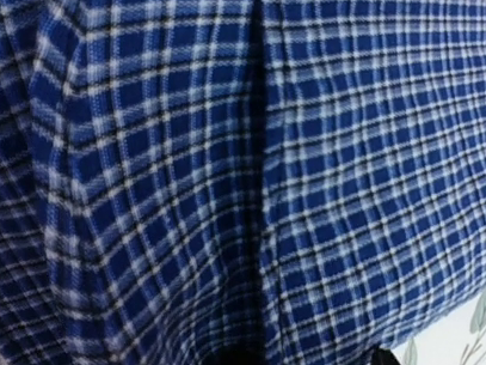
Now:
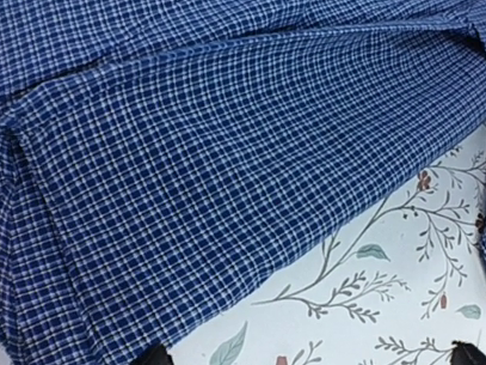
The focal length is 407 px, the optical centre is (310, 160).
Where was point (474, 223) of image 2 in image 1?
out of view
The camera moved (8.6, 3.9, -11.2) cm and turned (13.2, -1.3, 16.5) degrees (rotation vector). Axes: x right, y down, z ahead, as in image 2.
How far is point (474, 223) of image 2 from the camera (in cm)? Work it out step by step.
In image 1: out of view, so can't triangulate
Depth by eye ≈ 31.1 cm
